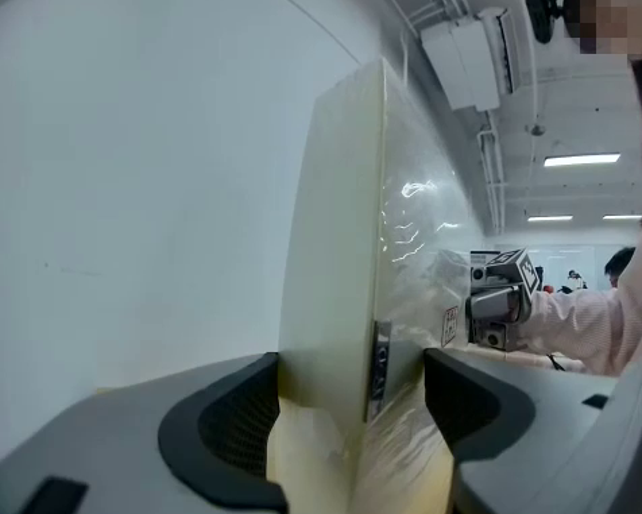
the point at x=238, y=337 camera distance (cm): 52
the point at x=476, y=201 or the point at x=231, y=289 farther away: point at x=476, y=201
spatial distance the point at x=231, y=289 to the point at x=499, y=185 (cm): 405
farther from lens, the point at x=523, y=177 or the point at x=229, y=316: point at x=523, y=177
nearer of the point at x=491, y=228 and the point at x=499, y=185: point at x=499, y=185
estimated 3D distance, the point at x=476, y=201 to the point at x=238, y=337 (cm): 478
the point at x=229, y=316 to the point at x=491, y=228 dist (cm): 726
